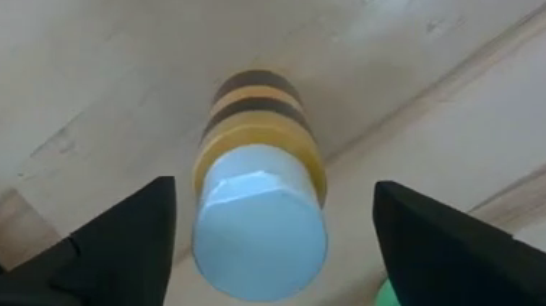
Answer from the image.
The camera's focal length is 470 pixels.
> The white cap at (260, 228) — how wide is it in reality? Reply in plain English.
Width-wise, the white cap at (260, 228) comes in at 2.5 centimetres.
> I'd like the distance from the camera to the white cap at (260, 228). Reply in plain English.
From the viewpoint of this photo, the white cap at (260, 228) is 8.9 centimetres away.
